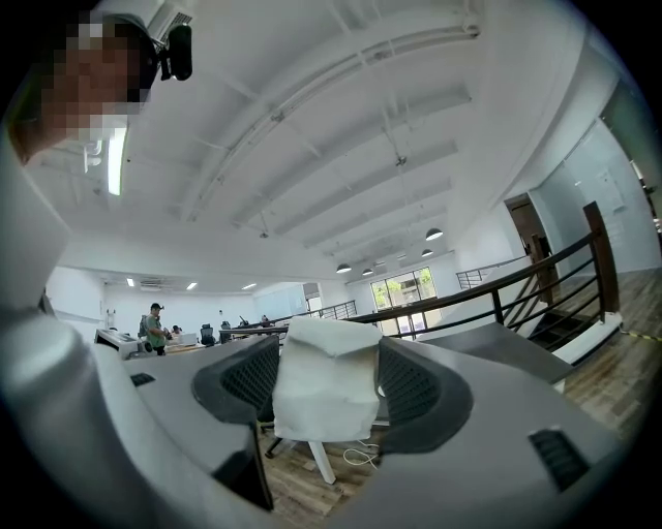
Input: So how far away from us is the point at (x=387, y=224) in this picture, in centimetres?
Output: Its depth is about 613.2cm.
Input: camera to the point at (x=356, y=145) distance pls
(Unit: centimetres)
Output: 242.0cm.
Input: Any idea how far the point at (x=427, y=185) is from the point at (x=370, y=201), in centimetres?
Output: That's roughly 190.6cm.
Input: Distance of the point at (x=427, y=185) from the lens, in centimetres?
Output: It's about 414.4cm away.
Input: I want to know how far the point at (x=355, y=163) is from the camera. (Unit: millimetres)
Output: Approximately 3158mm.
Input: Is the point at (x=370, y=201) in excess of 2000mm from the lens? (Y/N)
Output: Y
